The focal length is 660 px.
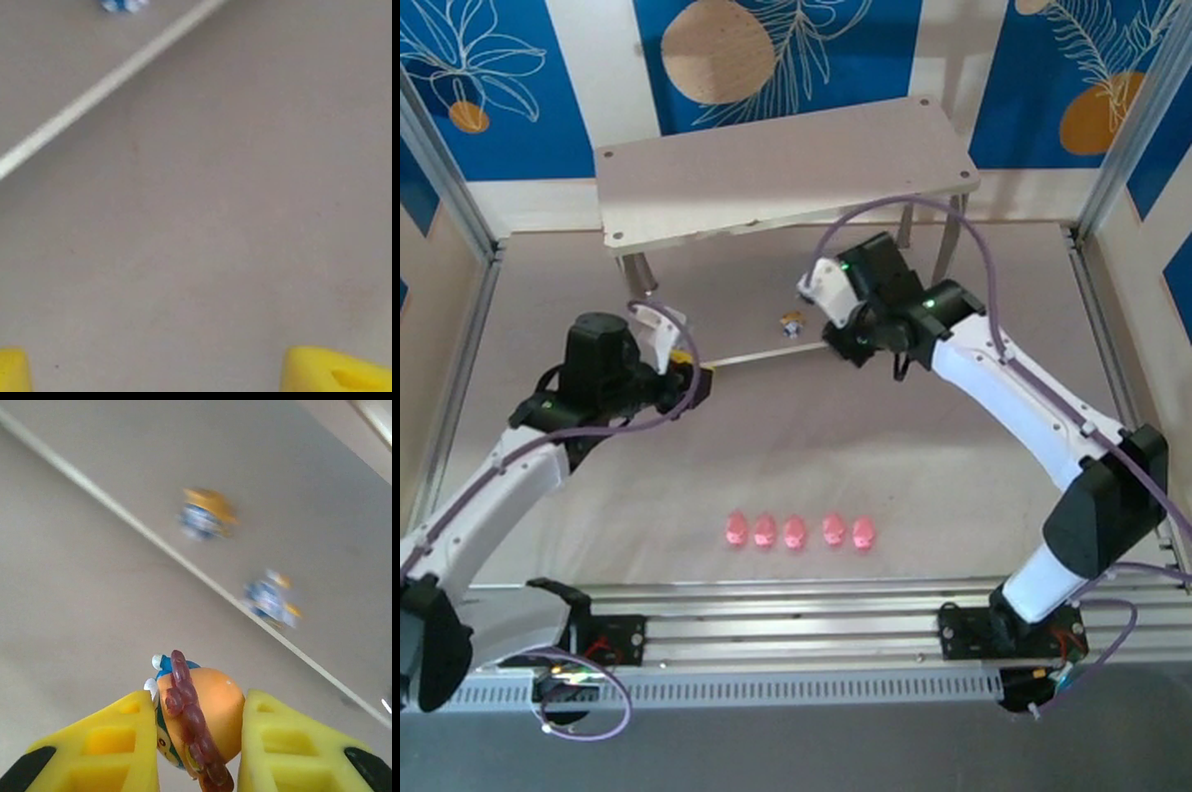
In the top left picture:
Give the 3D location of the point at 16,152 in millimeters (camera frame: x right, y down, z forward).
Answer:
(-71, -17, 252)

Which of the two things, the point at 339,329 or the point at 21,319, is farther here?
the point at 339,329

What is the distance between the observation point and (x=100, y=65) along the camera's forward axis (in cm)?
27.7

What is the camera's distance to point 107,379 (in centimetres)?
28.7

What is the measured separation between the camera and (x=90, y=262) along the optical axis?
0.307 m

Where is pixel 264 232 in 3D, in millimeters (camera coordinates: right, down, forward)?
(34, 18, 336)

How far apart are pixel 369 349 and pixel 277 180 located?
9.3cm

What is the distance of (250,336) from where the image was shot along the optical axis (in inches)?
12.23

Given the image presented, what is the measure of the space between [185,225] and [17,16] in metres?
0.128

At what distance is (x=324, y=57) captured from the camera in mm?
397

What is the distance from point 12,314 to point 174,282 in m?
0.075

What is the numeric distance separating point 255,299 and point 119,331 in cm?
6.7

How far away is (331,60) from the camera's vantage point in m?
0.397

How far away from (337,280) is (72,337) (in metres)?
0.133

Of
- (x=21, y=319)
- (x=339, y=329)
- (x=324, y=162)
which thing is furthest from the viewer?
(x=324, y=162)

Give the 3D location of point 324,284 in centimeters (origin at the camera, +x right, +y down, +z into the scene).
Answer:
(6.2, 4.3, 33.1)

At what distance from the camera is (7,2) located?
0.921ft

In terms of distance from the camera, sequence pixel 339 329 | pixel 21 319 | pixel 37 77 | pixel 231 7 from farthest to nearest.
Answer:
pixel 231 7 > pixel 339 329 > pixel 21 319 > pixel 37 77

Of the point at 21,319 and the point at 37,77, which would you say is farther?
the point at 21,319

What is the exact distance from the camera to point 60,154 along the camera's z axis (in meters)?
0.327

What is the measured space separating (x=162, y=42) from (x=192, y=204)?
0.083 m

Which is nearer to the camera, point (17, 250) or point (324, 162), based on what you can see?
point (17, 250)

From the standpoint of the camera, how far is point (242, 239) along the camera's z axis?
33.1 cm
